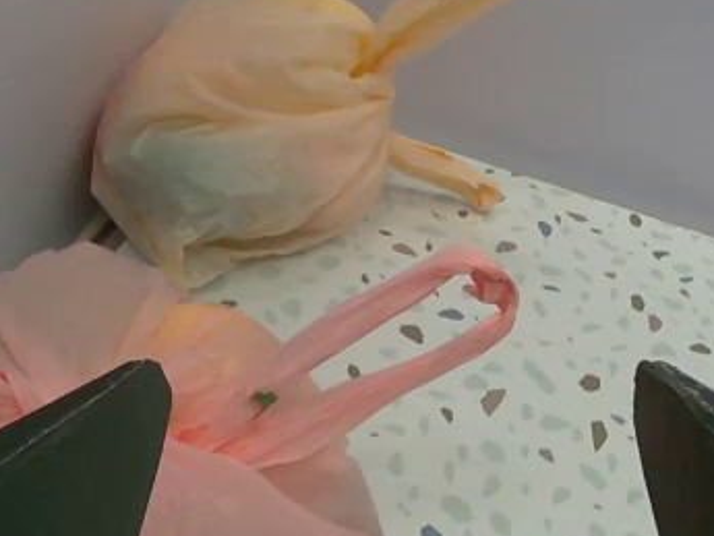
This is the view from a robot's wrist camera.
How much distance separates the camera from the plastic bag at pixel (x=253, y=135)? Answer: 52.3 centimetres.
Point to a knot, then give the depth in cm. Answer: (x=371, y=63), 57.6 centimetres
